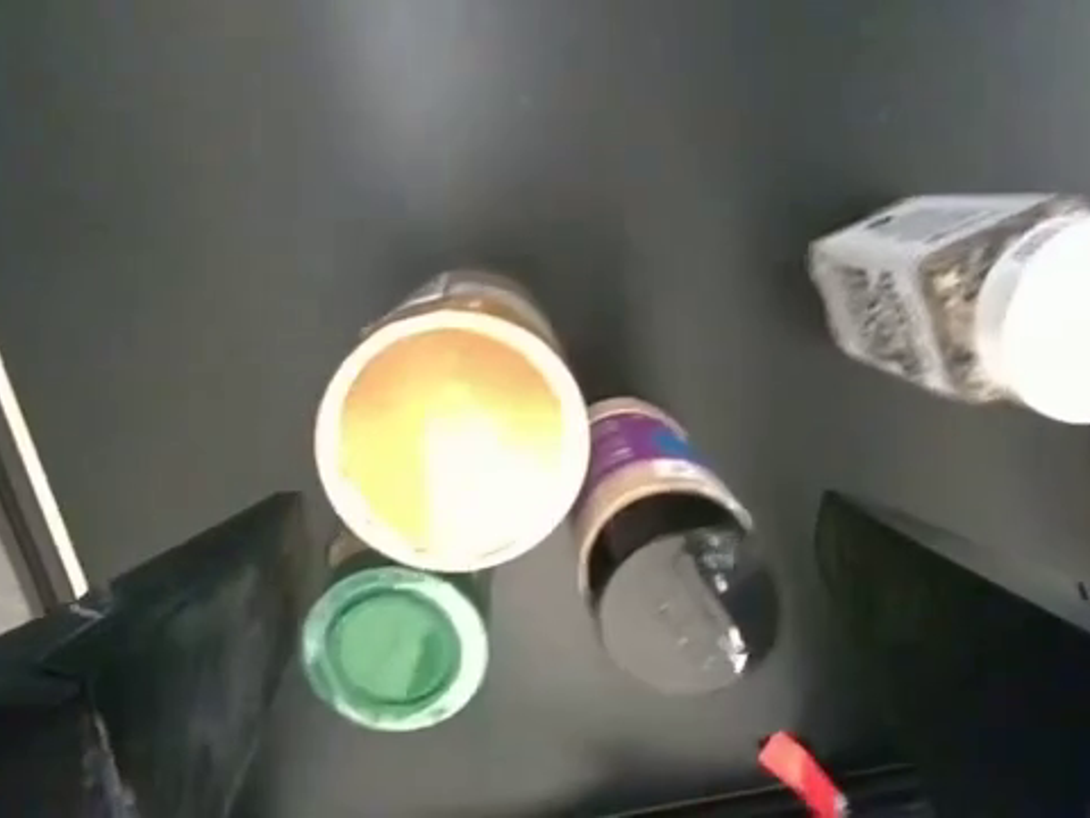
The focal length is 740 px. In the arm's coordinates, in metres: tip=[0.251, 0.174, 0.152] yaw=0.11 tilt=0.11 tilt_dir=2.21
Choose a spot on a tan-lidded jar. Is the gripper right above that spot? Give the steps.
Tan-lidded jar: at (448, 444)
Where the gripper would land: (574, 426)
Gap right in the image ≈ -0.028 m
Gap up in the image ≈ -0.004 m
Image right, in the arm's axes = (cos(yaw), sin(yaw)) = (cos(0.11), sin(0.11)) = (0.994, 0.110)
Image up, in the arm's axes = (-sin(yaw), cos(yaw)) = (-0.110, 0.994)
Move = gap right × image right + gap up × image up = -0.028 × (0.994, 0.110) + (-0.004) × (-0.110, 0.994) = (-0.027, -0.007) m
Goal = tip + move = (0.251, 0.174) + (-0.027, -0.007) = (0.224, 0.167) m
Length of the move = √((-0.027)² + (-0.007)²) = 0.028 m
Lined up (within 0.02 m)? 0.028 ≥ 0.02, so no
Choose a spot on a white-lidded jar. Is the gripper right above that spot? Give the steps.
White-lidded jar: at (1027, 307)
Where the gripper would land: (574, 426)
Gap right in the image ≈ 0.096 m
Gap up in the image ≈ 0.027 m
Image right, in the arm's axes = (cos(yaw), sin(yaw)) = (cos(0.11), sin(0.11)) = (0.994, 0.110)
Image up, in the arm's axes = (-sin(yaw), cos(yaw)) = (-0.110, 0.994)
Move = gap right × image right + gap up × image up = 0.096 × (0.994, 0.110) + 0.027 × (-0.110, 0.994) = (0.092, 0.037) m
Goal = tip + move = (0.251, 0.174) + (0.092, 0.037) = (0.343, 0.211) m
Length of the move = √(0.092² + 0.037²) = 0.099 m
Lined up (within 0.02 m)? 0.099 ≥ 0.02, so no
